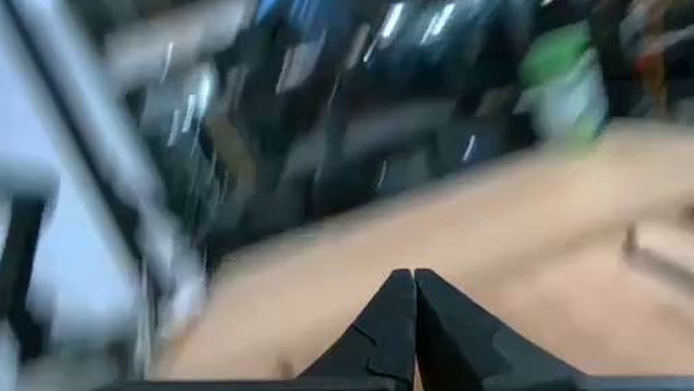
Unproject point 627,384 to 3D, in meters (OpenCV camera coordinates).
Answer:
(0.022, 0.015, 0.033)

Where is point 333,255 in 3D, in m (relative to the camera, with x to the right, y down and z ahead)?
(-0.012, 0.060, 0.443)

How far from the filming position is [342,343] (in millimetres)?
67

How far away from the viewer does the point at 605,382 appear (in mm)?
33

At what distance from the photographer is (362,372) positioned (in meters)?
0.059

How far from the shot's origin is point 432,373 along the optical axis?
0.267 ft

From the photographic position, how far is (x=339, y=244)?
468mm

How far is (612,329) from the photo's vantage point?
0.381 m

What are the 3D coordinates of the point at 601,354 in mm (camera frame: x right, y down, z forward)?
(216, 135, 356)

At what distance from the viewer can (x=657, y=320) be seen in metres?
0.369

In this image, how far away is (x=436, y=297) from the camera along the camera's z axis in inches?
3.37

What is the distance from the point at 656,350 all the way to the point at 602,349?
0.040 metres

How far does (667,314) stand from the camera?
37.2 centimetres
